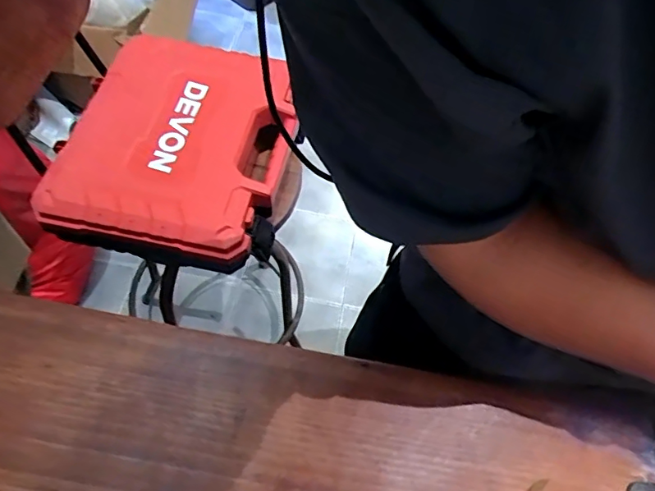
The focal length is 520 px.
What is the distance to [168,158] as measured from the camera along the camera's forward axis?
0.72 metres

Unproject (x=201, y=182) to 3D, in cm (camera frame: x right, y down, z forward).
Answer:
(-17.0, -8.5, 70.0)

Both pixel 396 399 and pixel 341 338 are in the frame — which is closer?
pixel 396 399

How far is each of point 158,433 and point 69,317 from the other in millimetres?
113

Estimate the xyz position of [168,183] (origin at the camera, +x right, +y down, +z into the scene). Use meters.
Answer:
(-0.214, -0.083, 0.700)

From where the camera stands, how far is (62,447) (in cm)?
34.2

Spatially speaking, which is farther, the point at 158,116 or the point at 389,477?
the point at 158,116

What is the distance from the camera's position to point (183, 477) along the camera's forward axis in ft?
1.11

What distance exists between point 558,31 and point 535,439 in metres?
0.29

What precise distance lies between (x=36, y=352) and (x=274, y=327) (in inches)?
45.98

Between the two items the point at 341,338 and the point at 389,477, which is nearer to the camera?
the point at 389,477

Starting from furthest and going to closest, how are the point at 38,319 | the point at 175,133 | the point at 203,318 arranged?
the point at 203,318 → the point at 175,133 → the point at 38,319

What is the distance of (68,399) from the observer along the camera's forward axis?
35.6cm

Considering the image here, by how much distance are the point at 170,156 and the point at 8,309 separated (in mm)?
376

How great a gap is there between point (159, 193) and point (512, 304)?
495mm

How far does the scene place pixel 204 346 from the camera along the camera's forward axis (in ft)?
1.26

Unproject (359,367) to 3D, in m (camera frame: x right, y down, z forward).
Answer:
(0.024, 0.092, 0.393)

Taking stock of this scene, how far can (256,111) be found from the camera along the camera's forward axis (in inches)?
30.85

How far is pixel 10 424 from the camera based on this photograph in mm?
346

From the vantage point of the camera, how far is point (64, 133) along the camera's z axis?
186.5 cm

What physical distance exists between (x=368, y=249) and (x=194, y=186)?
3.366 ft

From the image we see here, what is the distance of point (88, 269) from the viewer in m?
1.44

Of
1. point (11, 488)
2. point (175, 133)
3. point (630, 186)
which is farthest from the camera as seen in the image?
point (175, 133)
